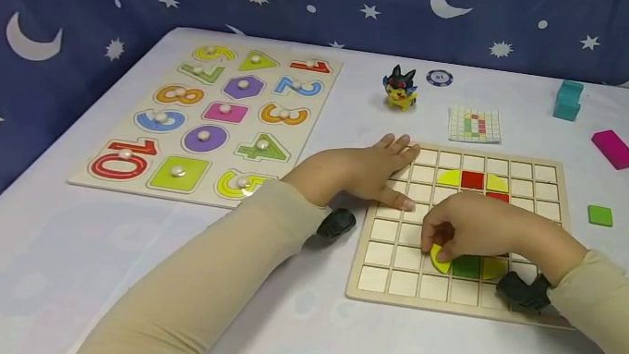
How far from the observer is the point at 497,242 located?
0.35m

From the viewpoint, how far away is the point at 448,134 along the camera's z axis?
548 millimetres

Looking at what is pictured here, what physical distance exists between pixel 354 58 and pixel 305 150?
20.9 cm

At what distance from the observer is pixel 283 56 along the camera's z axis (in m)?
0.67

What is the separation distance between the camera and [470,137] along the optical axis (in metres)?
0.55

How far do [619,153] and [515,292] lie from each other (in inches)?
10.94

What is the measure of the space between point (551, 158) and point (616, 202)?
3.73 inches

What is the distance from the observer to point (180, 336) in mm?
337

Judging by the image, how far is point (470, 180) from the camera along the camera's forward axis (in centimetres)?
49.3

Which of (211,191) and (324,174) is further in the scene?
(211,191)

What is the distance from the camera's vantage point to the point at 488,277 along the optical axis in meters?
0.42

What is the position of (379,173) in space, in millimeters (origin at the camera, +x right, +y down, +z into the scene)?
(65, -4, 449)

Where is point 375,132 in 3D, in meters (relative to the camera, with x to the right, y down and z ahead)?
(0.077, -0.063, 0.561)

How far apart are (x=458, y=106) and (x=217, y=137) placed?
31.3cm

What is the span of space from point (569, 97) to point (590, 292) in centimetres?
36.8

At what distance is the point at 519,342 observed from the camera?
1.246 ft

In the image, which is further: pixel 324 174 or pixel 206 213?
pixel 206 213

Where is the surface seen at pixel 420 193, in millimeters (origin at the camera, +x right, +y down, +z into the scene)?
(118, 21, 490)

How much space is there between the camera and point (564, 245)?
32.6 centimetres

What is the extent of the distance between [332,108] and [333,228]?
218 millimetres
